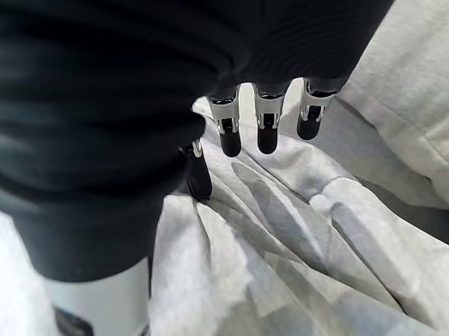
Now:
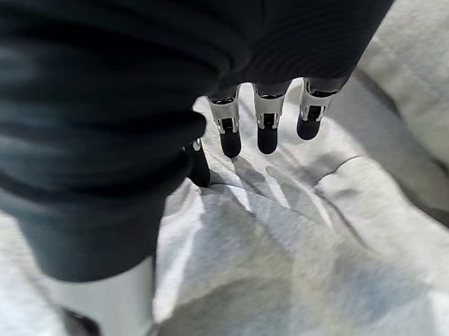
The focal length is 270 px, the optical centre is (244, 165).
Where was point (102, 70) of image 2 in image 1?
on the gripper
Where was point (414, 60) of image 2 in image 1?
[379, 93]
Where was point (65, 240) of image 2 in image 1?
on the gripper
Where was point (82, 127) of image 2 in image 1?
on the gripper
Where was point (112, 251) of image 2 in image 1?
on the gripper
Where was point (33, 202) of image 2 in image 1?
on the gripper
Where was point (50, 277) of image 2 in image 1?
on the gripper
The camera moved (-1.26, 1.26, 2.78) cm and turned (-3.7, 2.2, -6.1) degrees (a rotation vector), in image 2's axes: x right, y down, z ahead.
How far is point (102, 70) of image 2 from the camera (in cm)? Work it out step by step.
In image 1: it moves with the camera, so can't triangulate
Depth by eye: about 4.8 cm
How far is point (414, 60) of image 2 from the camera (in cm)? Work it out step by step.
In image 1: (379, 93)
Lens distortion: small
With the camera's turn undone = (379, 93) rotated by (3.7, -2.2, 6.1) degrees = (376, 90)
Shift in x = 376 - 414 = -38 px
Pixels from centre = 376 - 244 = 132 px
Depth = (focal length * move right - pixels from centre * move ahead) / shift = (270 * (-1.26) - 132 * 2.78) / (-38) = (-340.2 - 366.96) / (-38) = -707.16 / (-38) = 18.6 cm
